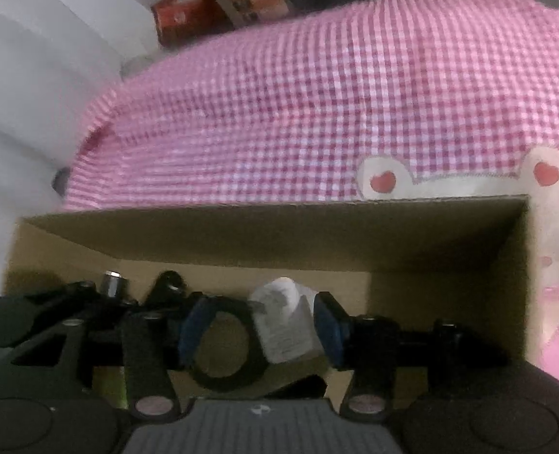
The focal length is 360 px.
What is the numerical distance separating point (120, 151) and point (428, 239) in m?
0.331

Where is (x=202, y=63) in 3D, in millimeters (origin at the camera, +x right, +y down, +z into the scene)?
(-71, -153, 312)

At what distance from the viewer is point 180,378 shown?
0.818 ft

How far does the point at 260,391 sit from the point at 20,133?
1.196m

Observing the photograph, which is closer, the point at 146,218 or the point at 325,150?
the point at 146,218

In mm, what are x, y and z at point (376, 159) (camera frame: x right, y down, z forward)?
(68, -47, 245)

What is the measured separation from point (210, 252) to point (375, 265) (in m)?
0.100

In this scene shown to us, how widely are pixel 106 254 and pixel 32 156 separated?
105.7 cm

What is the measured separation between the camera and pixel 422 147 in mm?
234

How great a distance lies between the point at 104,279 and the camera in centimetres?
28.7

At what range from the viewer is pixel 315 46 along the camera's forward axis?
269mm

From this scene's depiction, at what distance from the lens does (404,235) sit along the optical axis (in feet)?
0.488

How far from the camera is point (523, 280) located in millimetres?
99

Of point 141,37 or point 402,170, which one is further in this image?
point 141,37

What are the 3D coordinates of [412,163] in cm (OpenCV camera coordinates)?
(9.1, -4.2, 23.4)

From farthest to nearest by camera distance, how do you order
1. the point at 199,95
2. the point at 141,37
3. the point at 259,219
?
the point at 141,37 → the point at 199,95 → the point at 259,219

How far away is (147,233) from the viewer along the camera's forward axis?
202 mm

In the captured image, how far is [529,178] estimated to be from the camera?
187 millimetres

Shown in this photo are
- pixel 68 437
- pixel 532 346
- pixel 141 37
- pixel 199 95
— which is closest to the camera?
pixel 68 437

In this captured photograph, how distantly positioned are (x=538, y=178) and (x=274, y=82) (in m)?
0.212

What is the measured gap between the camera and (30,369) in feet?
0.194

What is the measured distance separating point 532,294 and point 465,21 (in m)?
0.244
